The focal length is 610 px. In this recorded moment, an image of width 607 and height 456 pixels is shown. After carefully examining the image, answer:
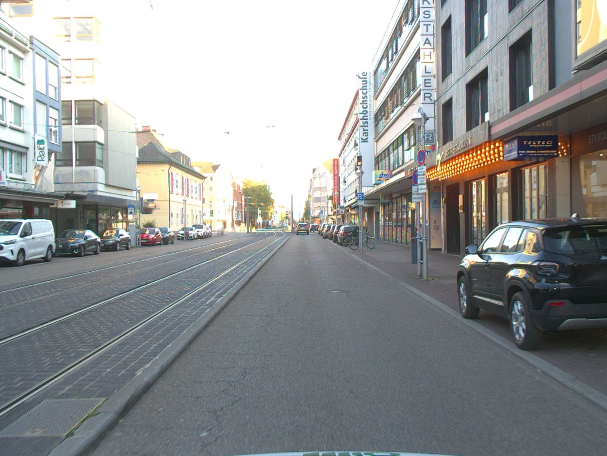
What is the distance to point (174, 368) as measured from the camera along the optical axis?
6430mm

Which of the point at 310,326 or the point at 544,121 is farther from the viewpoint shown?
the point at 544,121

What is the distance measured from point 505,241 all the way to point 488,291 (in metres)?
0.87

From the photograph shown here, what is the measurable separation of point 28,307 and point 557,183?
505 inches

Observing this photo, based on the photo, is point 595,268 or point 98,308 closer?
point 595,268

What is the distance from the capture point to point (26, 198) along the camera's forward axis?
33425 mm

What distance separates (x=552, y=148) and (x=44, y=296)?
12055mm

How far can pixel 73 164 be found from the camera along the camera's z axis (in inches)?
1980

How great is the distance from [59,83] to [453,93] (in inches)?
1114

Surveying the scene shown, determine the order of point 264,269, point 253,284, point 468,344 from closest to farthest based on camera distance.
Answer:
point 468,344 < point 253,284 < point 264,269

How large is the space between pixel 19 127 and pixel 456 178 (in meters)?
26.0

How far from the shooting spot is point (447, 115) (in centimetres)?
2798

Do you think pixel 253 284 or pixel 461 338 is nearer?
pixel 461 338

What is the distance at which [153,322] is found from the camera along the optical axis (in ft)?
30.2

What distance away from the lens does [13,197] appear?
3195 centimetres

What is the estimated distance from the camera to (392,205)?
45.5 meters

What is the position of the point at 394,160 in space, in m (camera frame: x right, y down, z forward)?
(6.53, -4.59, 43.56)

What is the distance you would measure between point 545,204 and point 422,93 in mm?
13784

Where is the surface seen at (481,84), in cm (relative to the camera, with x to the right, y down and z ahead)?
(665, -509, 2273)

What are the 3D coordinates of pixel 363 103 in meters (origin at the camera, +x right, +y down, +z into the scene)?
(5.41, -10.69, 54.87)

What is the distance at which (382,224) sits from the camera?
51882mm

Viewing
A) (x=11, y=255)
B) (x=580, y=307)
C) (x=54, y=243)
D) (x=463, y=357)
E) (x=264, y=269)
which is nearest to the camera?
(x=580, y=307)

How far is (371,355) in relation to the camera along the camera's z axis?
7245 millimetres
